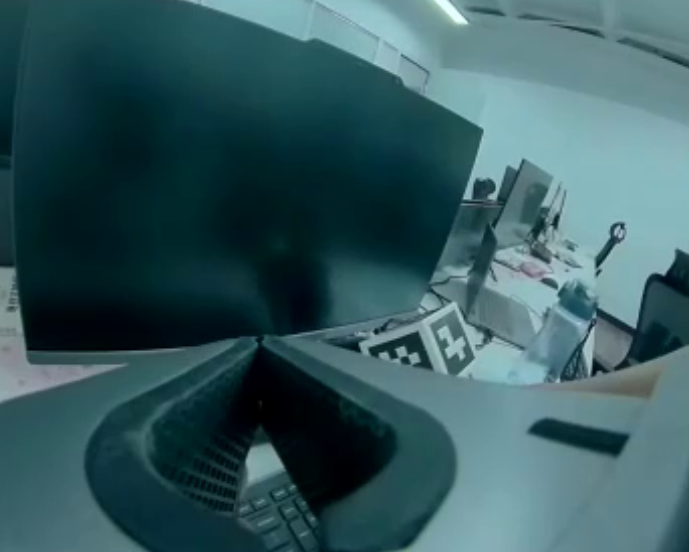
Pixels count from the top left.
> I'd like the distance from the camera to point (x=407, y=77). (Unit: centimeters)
395.0
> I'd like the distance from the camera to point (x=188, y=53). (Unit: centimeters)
15.0
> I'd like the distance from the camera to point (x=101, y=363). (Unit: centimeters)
23.5
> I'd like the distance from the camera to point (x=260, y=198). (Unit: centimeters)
24.8
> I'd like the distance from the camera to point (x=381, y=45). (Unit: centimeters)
329.6
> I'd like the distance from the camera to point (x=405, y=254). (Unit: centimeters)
43.5
